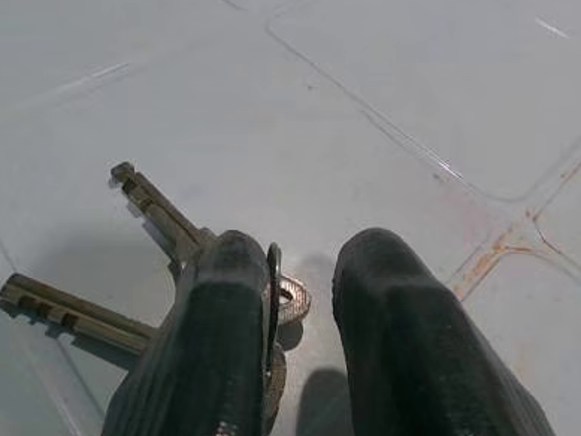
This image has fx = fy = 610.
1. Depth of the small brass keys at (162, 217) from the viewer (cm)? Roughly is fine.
About 13 cm
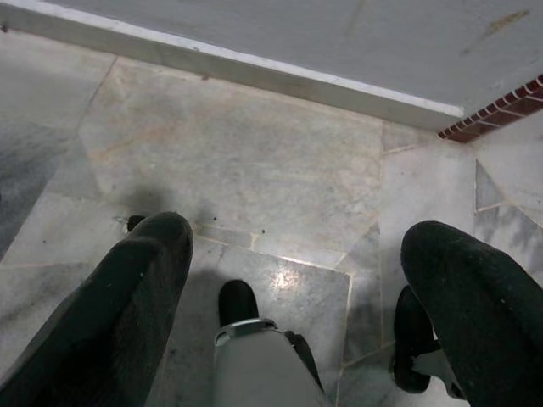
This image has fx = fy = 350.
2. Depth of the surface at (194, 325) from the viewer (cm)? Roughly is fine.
About 64 cm
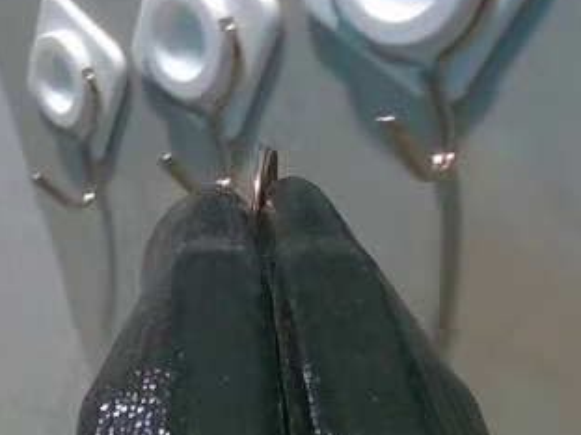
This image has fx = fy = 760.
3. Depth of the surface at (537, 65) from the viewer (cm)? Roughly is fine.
About 13 cm
